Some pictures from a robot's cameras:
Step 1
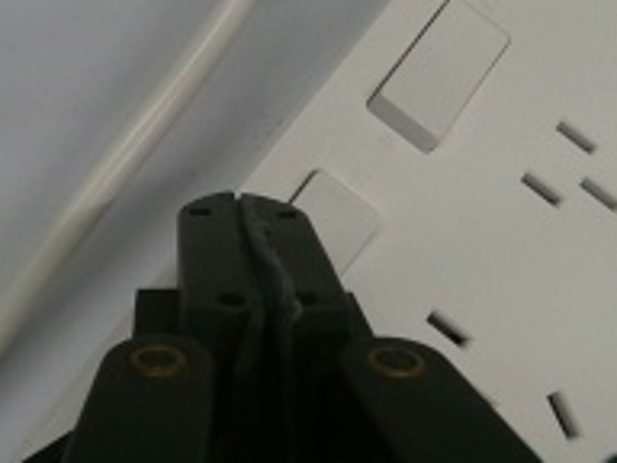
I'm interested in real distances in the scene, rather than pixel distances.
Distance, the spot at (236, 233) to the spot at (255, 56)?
About 0.067 m

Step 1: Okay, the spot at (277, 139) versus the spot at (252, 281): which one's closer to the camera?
The spot at (252, 281)

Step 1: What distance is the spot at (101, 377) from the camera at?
About 0.067 m

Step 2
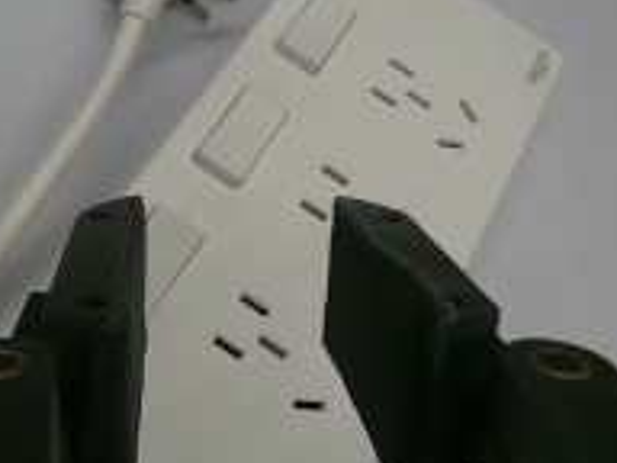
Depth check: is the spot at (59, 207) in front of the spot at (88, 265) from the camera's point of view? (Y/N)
N

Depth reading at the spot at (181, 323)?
About 0.161 m

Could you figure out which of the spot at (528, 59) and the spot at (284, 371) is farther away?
The spot at (528, 59)

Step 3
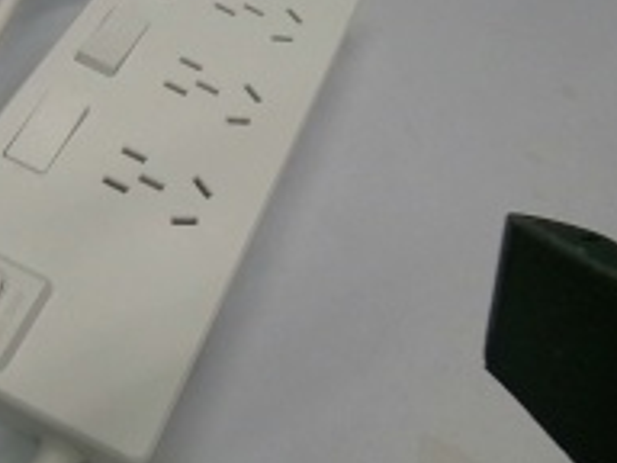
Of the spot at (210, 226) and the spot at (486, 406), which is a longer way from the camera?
The spot at (486, 406)

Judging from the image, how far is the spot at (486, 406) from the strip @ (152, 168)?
About 0.133 m

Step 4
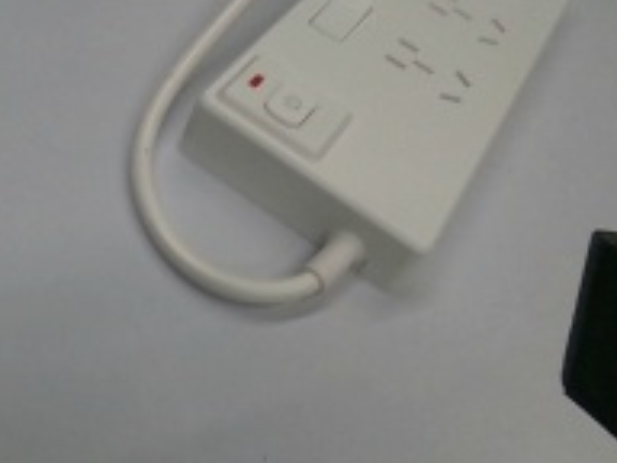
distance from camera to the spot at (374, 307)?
About 0.227 m

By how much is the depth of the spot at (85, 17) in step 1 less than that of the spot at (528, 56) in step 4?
0.151 m

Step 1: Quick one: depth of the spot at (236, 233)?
About 0.094 m

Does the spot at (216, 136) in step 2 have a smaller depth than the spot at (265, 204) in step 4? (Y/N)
Y

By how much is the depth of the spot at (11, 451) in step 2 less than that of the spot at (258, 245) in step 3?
0.179 m

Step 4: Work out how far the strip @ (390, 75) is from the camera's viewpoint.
About 0.255 m

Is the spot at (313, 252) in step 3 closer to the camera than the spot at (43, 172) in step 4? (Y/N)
N

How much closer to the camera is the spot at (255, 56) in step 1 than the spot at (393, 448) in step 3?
0.070 m

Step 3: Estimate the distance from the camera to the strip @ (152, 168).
About 0.208 m

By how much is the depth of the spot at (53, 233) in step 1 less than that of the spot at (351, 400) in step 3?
0.110 m

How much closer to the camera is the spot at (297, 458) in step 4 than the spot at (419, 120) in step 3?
0.103 m

